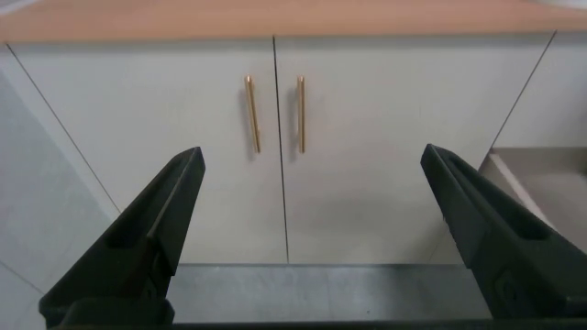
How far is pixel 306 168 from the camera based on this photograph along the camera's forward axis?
1.938 ft

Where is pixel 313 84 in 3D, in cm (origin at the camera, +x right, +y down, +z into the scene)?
(3.4, -12.9, 46.4)

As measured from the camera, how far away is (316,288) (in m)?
0.884

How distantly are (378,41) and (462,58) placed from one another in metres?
0.132

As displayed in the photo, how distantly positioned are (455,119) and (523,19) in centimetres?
16.9

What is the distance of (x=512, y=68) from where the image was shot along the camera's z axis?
44.6 cm

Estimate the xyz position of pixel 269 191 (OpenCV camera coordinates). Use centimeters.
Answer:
(-4.6, 4.9, 63.5)

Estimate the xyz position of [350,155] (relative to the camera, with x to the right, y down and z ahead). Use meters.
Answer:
(0.113, -0.024, 0.568)

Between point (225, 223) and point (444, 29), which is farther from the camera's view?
point (225, 223)

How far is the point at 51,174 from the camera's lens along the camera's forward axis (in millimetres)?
534

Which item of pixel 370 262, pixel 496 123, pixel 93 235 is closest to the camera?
pixel 496 123

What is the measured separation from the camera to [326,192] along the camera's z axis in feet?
2.106

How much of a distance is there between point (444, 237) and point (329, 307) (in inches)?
14.52

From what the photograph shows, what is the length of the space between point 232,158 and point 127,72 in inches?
8.70

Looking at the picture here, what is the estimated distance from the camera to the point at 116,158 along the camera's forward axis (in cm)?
57.5

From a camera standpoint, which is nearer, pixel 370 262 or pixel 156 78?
pixel 156 78

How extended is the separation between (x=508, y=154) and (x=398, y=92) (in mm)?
284

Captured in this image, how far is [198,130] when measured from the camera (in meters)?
0.527

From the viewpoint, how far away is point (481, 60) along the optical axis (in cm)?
43.6

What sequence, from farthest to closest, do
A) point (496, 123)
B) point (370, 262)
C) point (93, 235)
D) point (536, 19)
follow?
1. point (370, 262)
2. point (93, 235)
3. point (496, 123)
4. point (536, 19)

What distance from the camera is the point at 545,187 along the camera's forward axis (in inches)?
24.75

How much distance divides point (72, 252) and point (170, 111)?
0.356 metres

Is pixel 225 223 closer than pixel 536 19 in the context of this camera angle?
No
